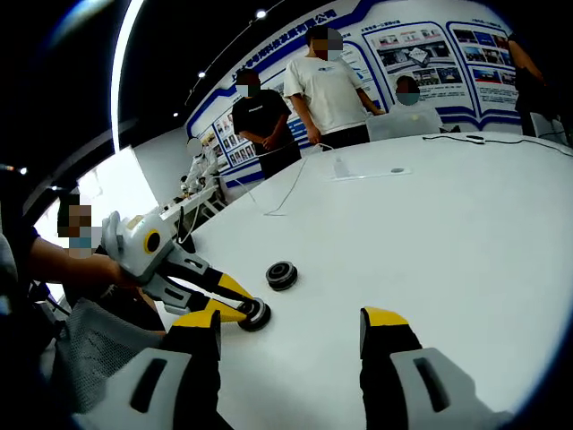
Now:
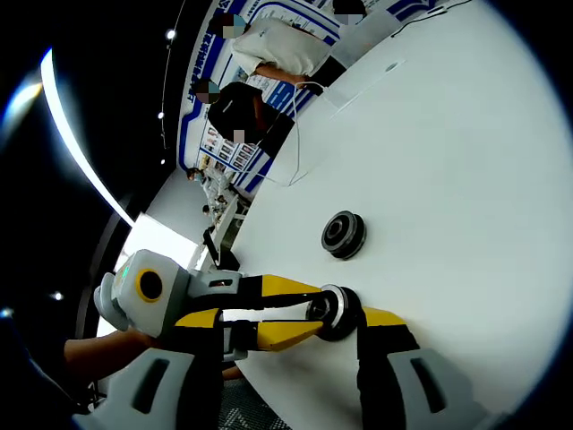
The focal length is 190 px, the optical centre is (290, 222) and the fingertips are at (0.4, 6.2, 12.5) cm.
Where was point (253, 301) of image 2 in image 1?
[210, 285]
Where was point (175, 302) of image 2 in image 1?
[158, 259]
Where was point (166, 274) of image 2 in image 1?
[163, 239]
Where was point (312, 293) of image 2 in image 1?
[247, 298]
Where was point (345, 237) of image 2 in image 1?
[281, 278]
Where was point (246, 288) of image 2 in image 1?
[209, 275]
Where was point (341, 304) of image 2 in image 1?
[260, 312]
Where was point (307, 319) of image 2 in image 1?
[238, 310]
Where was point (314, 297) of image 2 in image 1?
[246, 301]
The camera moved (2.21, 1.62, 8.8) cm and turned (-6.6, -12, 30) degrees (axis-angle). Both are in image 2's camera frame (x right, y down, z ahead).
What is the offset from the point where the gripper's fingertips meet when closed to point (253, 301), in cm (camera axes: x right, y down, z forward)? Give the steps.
In image 1: (210, 285)
Lens distortion: small
With the camera's turn undone = (210, 285) rotated by (6.6, 12, -30) degrees = (287, 279)
Shift in x = 287 - 253 = 34 px
Pixels from centre = 287 - 290 = -3 px
Depth = (focal length * move right - pixels from centre * move ahead) / shift = (190 * 2.21 - (-3) * 8.8) / 34 = (419.9 - (-26.4)) / 34 = 446.3 / 34 = 13.1 cm
Right of the camera ~ -2.7 cm
Down from the camera ~ 5.9 cm
Offset = (right, down, depth) - fingertips = (-2.7, 5.9, 13.1) - (0.4, 6.2, 12.5) = (-3.1, -0.3, 0.6) cm
Between the fingers? maybe
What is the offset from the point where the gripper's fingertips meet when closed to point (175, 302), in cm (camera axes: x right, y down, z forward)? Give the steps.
In image 1: (158, 259)
Lens distortion: noticeable, but triangulation still works here
With the camera's turn undone = (158, 259) rotated by (6.6, 12, -30) degrees = (237, 279)
Shift in x = 237 - 175 = 62 px
Pixels from centre = 237 - 290 = -53 px
Depth = (focal length * move right - pixels from centre * move ahead) / shift = (190 * 2.21 - (-53) * 8.8) / 62 = (419.9 - (-466.4)) / 62 = 886.3 / 62 = 14.3 cm
Right of the camera ~ -10.7 cm
Down from the camera ~ 7.5 cm
Offset = (right, down, depth) - fingertips = (-10.7, 7.5, 14.3) - (0.4, 6.2, 12.5) = (-11.1, 1.3, 1.8) cm
Between the fingers? no
